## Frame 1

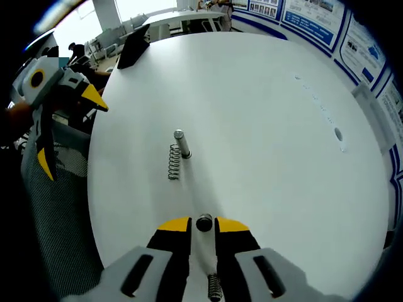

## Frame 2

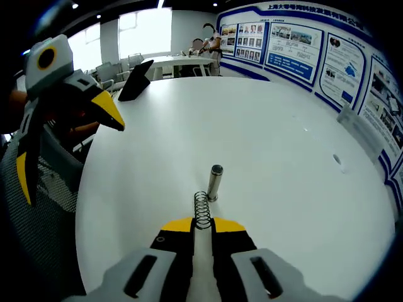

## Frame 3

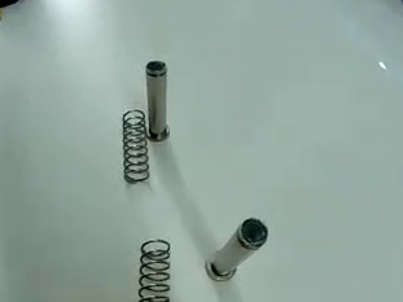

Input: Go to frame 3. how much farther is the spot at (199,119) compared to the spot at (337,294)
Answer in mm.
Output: 64
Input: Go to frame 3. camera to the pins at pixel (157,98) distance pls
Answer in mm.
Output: 157
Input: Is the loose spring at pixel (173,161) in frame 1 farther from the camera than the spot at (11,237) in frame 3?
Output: Yes.
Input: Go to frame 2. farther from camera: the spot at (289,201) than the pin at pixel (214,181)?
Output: Yes.
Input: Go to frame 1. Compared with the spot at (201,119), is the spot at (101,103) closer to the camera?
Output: Yes.
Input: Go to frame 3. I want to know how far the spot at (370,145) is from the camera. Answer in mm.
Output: 220
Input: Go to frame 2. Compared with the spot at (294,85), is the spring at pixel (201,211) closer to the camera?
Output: Yes.
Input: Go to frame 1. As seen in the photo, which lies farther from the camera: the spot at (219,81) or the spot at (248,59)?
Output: spot at (248,59)
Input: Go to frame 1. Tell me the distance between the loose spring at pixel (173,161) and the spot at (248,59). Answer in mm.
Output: 374
